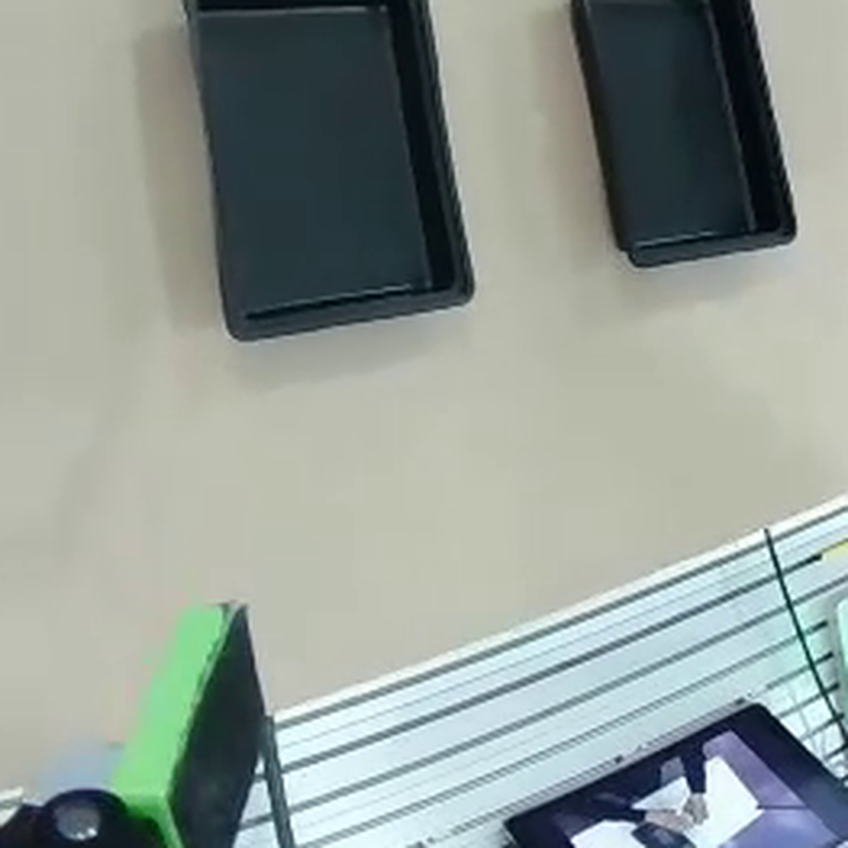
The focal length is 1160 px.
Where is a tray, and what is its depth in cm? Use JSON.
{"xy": [340, 220], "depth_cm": 62.3}
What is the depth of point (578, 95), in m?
0.714
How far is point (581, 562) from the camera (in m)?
0.679
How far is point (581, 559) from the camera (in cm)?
67.9
